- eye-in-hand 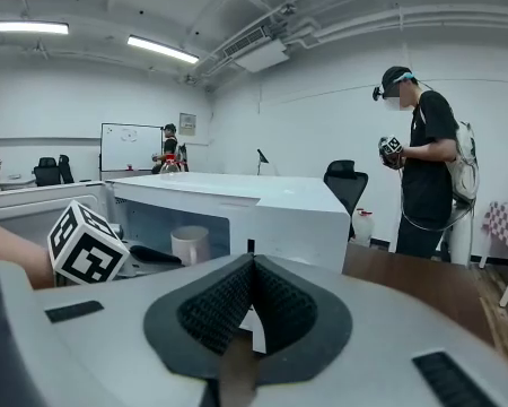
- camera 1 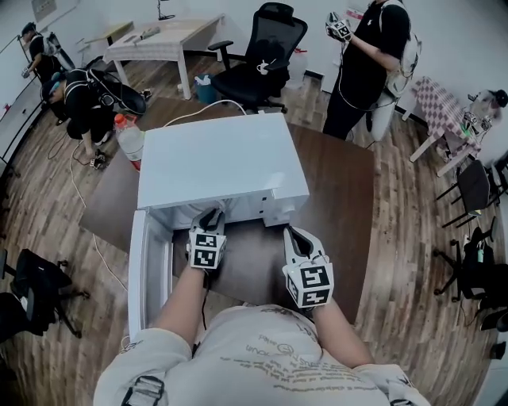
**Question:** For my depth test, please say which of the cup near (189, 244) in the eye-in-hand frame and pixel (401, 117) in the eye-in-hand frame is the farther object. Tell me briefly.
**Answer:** Pixel (401, 117) in the eye-in-hand frame, I'd say.

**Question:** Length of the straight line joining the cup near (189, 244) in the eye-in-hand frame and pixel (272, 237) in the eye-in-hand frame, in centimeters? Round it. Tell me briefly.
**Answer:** Just about 20 cm.

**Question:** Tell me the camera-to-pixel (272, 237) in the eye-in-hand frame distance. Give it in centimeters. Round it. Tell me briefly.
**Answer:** It's about 19 cm away.

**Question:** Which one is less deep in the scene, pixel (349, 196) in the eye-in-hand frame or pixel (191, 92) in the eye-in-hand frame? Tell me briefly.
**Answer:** Pixel (349, 196) in the eye-in-hand frame is nearer the lens.

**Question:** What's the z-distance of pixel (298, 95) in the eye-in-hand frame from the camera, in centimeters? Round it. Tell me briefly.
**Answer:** Approximately 250 cm.

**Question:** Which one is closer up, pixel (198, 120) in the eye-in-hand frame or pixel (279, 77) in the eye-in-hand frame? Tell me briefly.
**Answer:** It looks like pixel (279, 77) in the eye-in-hand frame is nearer.

